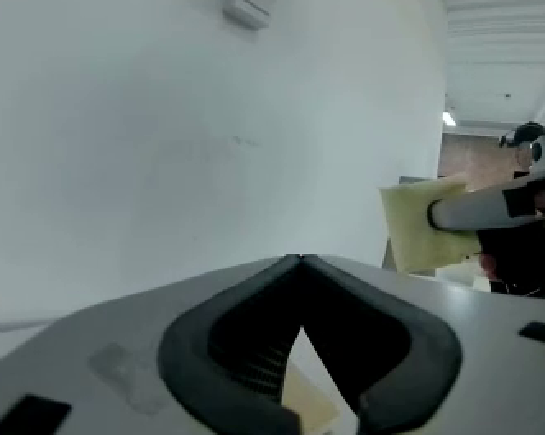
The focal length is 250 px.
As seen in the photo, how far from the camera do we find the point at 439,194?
0.179m

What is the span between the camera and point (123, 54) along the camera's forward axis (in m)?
0.268

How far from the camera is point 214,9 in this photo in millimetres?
315

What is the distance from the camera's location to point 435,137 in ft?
5.033

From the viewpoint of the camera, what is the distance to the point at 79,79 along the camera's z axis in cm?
24.7

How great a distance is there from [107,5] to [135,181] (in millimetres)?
256

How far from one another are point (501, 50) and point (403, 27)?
2.156 metres

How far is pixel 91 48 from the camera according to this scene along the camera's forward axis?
23.8cm

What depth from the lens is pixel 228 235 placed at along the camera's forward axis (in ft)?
1.659

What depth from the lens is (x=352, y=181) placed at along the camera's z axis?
780 millimetres

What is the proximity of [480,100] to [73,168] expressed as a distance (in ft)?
16.475

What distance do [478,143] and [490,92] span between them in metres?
2.095

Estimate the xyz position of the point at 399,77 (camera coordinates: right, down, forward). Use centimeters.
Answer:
(55.7, -57.7, 86.5)

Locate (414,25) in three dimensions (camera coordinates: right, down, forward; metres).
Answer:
(0.734, -0.934, 0.876)

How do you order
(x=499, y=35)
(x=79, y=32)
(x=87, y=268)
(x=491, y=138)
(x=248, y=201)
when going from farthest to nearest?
(x=491, y=138), (x=499, y=35), (x=248, y=201), (x=87, y=268), (x=79, y=32)

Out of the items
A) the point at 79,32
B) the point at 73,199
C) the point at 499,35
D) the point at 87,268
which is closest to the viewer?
the point at 79,32

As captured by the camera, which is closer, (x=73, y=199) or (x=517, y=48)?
(x=73, y=199)

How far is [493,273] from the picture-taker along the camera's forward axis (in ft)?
0.588

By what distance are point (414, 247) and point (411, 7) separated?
4.415ft

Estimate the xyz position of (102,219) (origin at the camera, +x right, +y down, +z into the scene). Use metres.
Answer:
(-0.246, 0.015, 0.338)

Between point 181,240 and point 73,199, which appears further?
point 181,240

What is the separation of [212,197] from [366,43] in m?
0.693

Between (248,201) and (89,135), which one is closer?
(89,135)
